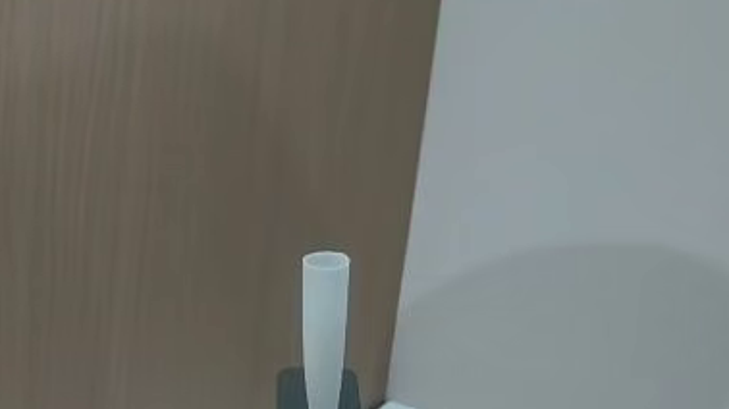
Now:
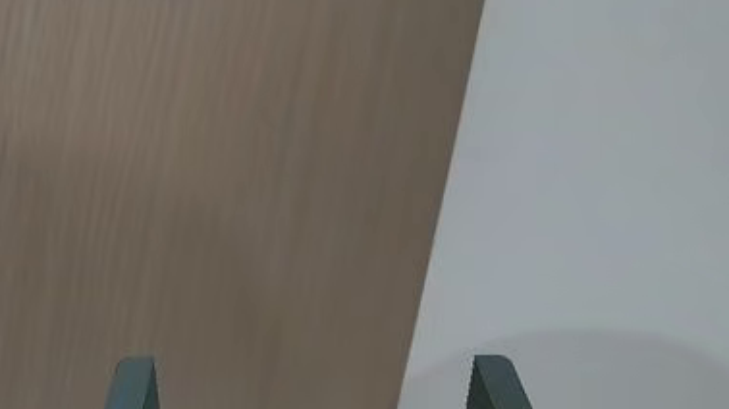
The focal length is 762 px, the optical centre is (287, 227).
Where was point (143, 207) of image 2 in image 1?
[112, 164]
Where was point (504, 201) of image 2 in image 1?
[488, 119]
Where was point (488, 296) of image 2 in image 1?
[479, 218]
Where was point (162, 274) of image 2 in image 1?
[141, 234]
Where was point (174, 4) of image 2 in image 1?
out of view
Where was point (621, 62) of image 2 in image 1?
out of view
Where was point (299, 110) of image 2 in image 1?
[269, 43]
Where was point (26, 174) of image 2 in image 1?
out of view
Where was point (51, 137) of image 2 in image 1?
[1, 100]
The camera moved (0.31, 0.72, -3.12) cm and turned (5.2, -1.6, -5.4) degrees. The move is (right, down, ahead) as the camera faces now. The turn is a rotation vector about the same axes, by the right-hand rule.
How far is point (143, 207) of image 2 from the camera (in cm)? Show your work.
Same point in image 1: (112, 164)
Lens distortion: small
Corrected for the turn = (112, 164) rotated by (-5.2, 1.6, 5.4) degrees = (138, 218)
Disparity in y = 218 - 207 = 11 px
Pixels from centre = 218 - 227 = -9 px
Depth = (focal length * move down - pixels from centre * move ahead) / disparity = (762 * 0.72 - (-9) * (-3.12)) / 11 = (548.64 - 28.08) / 11 = 520.56 / 11 = 47.3 cm
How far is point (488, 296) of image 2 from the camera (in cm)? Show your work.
Same point in image 1: (479, 218)
Lens distortion: small
Corrected for the turn = (479, 218) rotated by (-5.2, 1.6, 5.4) degrees = (499, 307)
Disparity in x = 499 - 488 = 11 px
Pixels from centre = 499 - 287 = 212 px
Depth = (focal length * move right - pixels from centre * move ahead) / disparity = (762 * 0.31 - 212 * (-3.12)) / 11 = (236.22 - (-661.44)) / 11 = 897.66 / 11 = 81.6 cm
